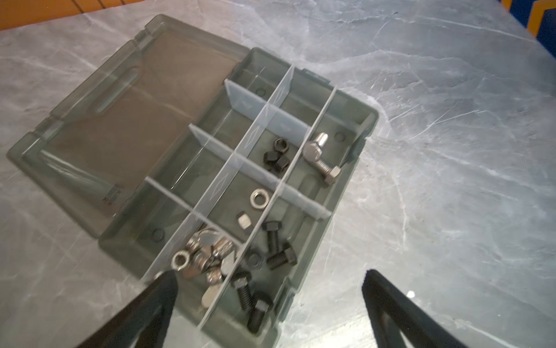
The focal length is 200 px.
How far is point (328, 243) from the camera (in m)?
0.248
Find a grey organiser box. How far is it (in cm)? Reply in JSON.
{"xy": [314, 241], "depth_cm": 22.2}
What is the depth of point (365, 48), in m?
0.354
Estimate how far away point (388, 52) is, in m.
0.352
